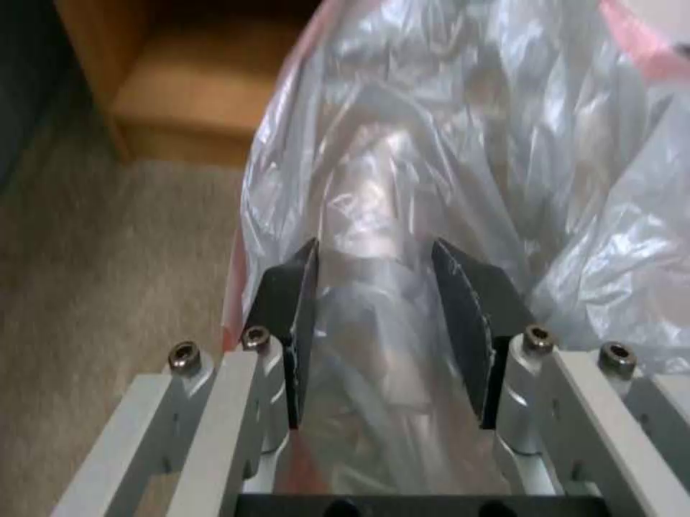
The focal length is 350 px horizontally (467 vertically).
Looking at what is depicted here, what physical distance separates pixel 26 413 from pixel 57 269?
0.404ft

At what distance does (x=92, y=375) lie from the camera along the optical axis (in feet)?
1.15

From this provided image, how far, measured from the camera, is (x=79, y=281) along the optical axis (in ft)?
1.29

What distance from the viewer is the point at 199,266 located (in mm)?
417

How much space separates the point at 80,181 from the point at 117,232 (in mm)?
87

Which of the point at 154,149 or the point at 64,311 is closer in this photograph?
the point at 64,311

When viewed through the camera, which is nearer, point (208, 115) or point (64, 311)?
point (64, 311)

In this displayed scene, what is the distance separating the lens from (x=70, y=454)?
319mm

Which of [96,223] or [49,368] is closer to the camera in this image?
[49,368]

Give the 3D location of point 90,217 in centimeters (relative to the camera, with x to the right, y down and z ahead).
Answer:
(-31.8, -3.6, 42.9)

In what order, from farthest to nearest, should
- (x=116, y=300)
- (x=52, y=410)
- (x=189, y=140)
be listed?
(x=189, y=140) > (x=116, y=300) > (x=52, y=410)

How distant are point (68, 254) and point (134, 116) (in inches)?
5.74

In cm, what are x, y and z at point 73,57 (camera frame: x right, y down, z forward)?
(-42.0, -23.0, 53.2)

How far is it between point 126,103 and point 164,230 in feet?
0.42

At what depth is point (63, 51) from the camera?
514 millimetres

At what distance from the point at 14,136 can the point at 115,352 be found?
0.909 feet

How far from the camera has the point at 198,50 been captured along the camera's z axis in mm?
489

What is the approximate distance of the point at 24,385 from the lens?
13.40 inches

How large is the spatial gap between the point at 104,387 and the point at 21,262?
167mm

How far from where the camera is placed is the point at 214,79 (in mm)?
467

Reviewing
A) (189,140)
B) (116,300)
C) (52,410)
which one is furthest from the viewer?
(189,140)

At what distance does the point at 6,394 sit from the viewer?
1.099 ft

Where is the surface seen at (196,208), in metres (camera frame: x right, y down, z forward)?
(-0.194, -0.047, 0.453)
